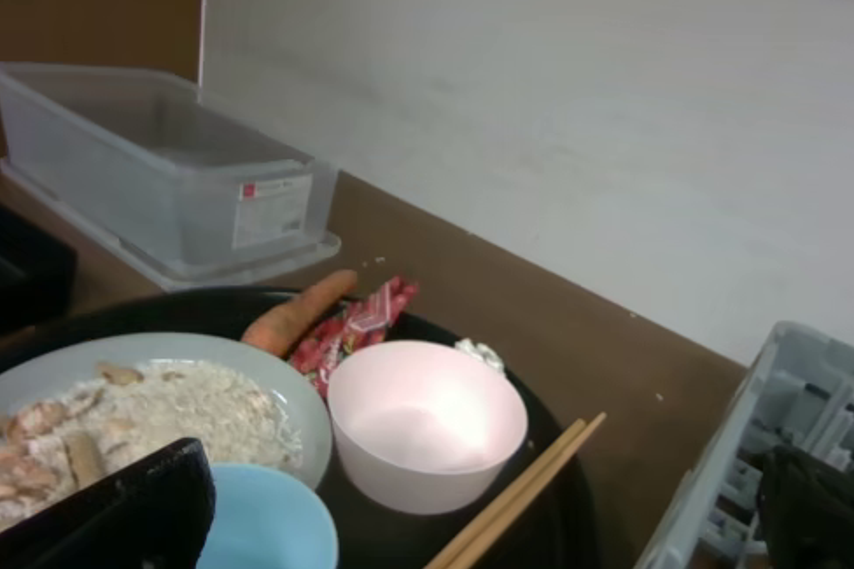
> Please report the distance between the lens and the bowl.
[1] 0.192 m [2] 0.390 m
[2] 0.390 m
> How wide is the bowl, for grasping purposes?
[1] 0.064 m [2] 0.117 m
[2] 0.117 m
